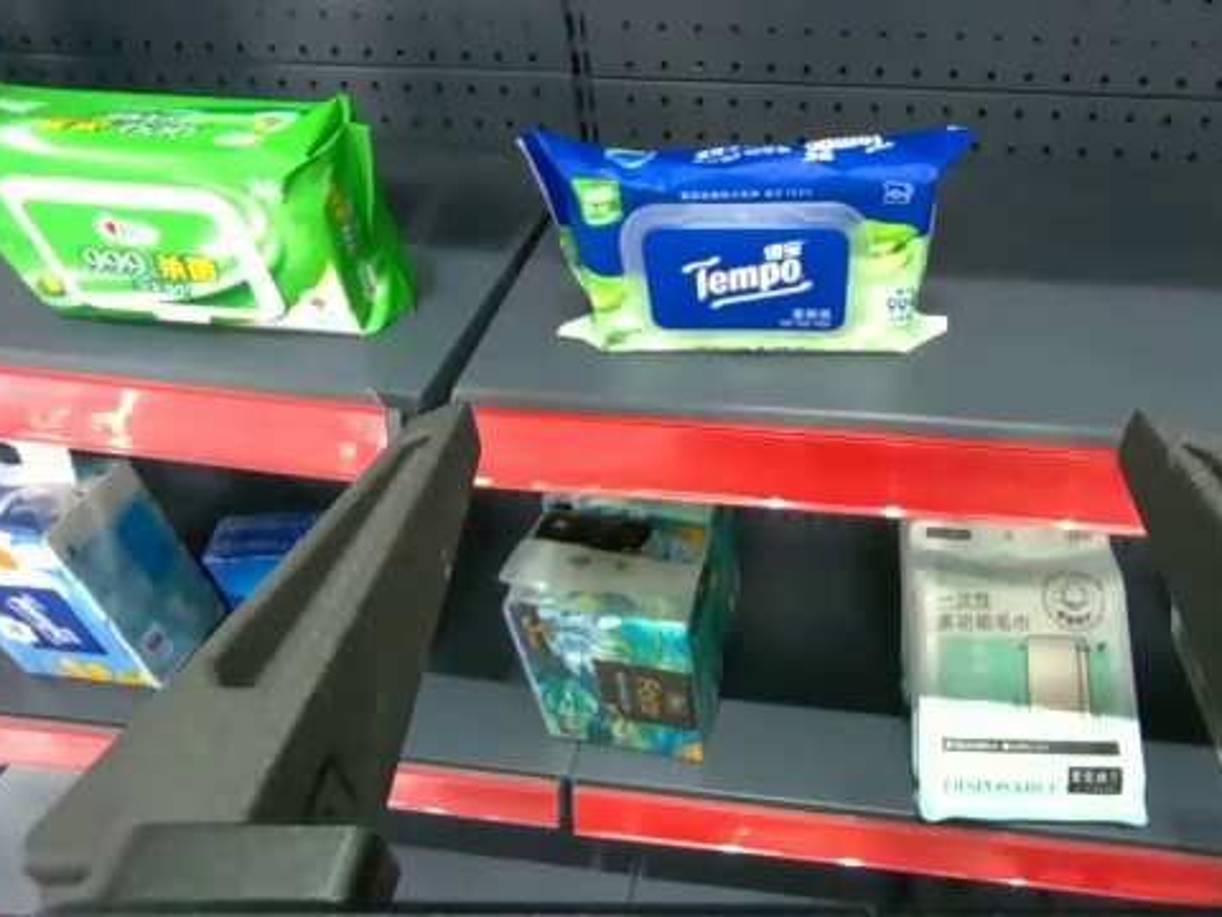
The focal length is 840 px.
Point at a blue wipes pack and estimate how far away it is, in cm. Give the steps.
Location: (747, 245)
Opposite edges: (561, 241), (928, 239)
Span in the image = sqrt((928 - 561)**2 + (241 - 239)**2) = 367 px
True span ~ 17.7 cm
Distance from the camera = focal length * true span / span in the image = 840 * 17.7 / 367 = 40.5 cm
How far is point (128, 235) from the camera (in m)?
0.429
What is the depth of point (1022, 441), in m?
0.387
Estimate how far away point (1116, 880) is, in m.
0.653
